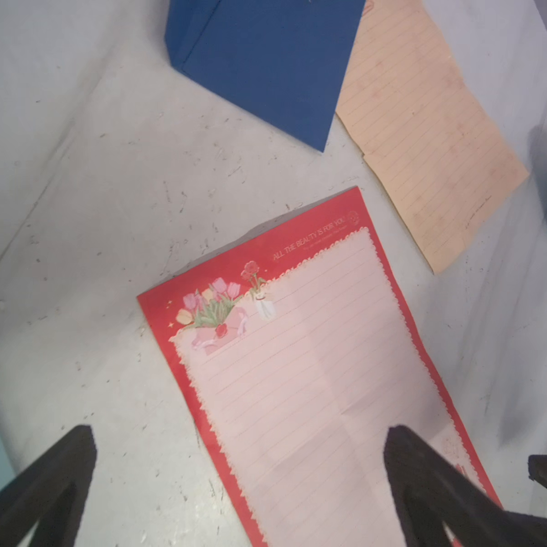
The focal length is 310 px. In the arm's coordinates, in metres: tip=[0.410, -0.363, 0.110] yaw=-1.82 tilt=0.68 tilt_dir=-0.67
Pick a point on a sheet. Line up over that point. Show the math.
Sheet: pixel (283, 327)
Where the gripper would land: (197, 385)
Offset right in the picture ≈ 0.055 m
Offset up in the picture ≈ 0.030 m
Picture right, in the arm's axes = (cos(yaw), sin(yaw)) = (cos(-1.82), sin(-1.82)) = (-0.247, -0.969)
Picture up, in the arm's axes = (-sin(yaw), cos(yaw)) = (0.969, -0.247)
Move = offset right × picture right + offset up × picture up = 0.055 × (-0.247, -0.969) + 0.030 × (0.969, -0.247) = (0.015, -0.061) m
Target = tip + move = (0.410, -0.363) + (0.015, -0.061) = (0.425, -0.424) m
Length of the move = √(0.015² + (-0.061)²) = 0.063 m
Already lined up (within 0.02 m)? 0.063 ≥ 0.02, so no
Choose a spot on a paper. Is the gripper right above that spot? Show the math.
Paper: pixel (447, 167)
Where the gripper would land: (197, 385)
Offset right in the picture ≈ 0.209 m
Offset up in the picture ≈ 0.152 m
Picture right, in the arm's axes = (cos(yaw), sin(yaw)) = (cos(-1.82), sin(-1.82)) = (-0.247, -0.969)
Picture up, in the arm's axes = (-sin(yaw), cos(yaw)) = (0.969, -0.247)
Move = offset right × picture right + offset up × picture up = 0.209 × (-0.247, -0.969) + 0.152 × (0.969, -0.247) = (0.096, -0.240) m
Target = tip + move = (0.410, -0.363) + (0.096, -0.240) = (0.506, -0.603) m
Length of the move = √(0.096² + (-0.240)²) = 0.258 m
Lined up (within 0.02 m)? 0.258 ≥ 0.02, so no
